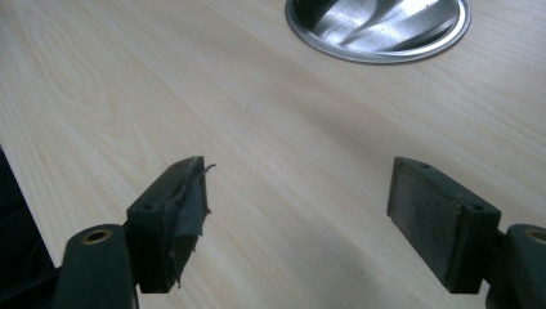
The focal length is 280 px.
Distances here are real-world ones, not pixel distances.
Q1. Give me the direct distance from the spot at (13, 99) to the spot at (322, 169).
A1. 23.5 cm

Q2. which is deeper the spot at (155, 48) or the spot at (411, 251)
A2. The spot at (155, 48)

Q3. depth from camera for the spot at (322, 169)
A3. 16.0 cm

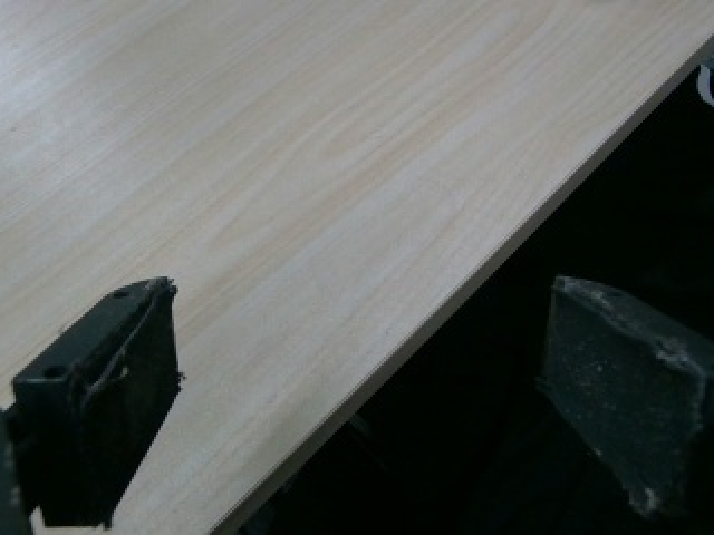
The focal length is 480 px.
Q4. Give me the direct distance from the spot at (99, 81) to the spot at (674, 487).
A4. 23.8 cm

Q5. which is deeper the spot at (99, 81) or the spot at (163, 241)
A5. The spot at (99, 81)

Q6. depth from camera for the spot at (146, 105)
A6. 19.2 cm

